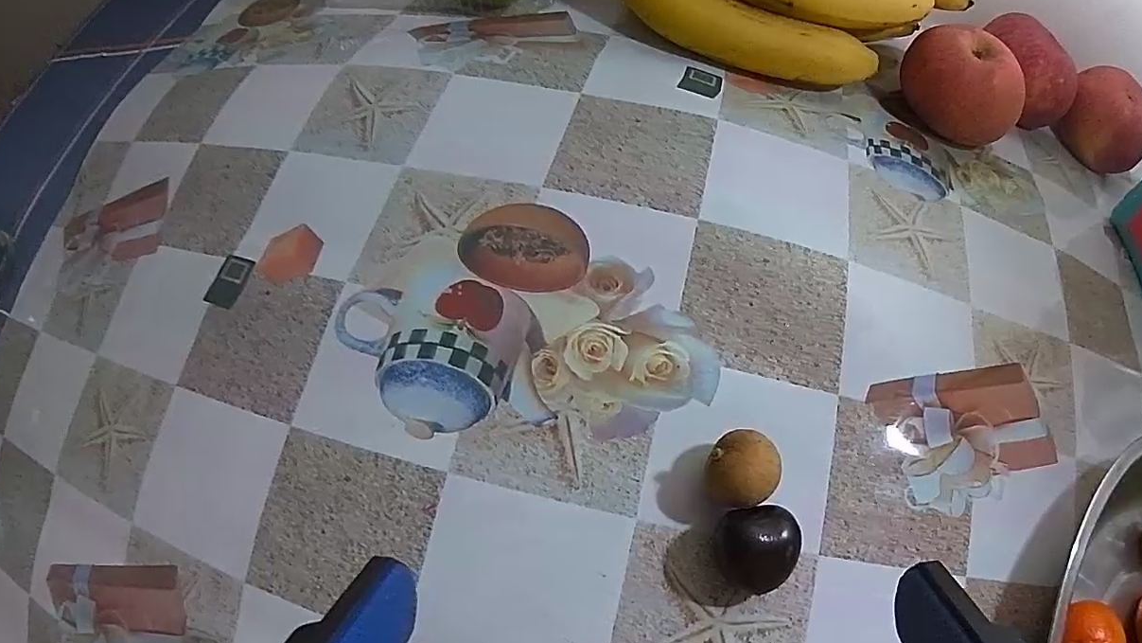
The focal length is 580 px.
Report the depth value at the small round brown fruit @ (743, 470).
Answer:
Around 7.2 inches.
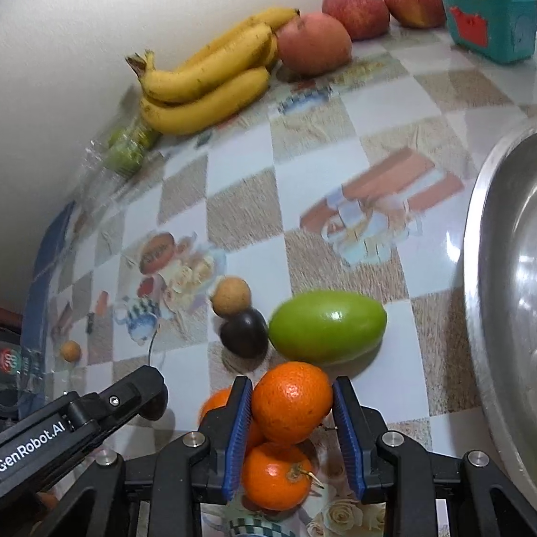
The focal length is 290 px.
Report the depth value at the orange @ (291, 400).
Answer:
Around 4.2 inches.
